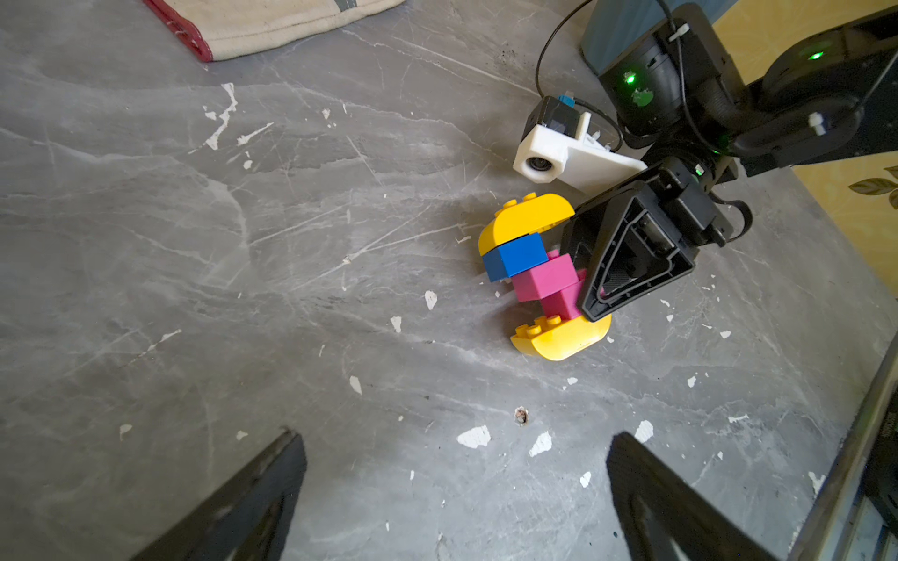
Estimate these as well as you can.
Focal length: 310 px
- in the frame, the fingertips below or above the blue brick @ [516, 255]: below
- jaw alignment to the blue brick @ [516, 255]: right: 4.3 centimetres, then up: 0.2 centimetres
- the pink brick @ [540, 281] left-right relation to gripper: right
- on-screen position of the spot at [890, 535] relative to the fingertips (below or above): below
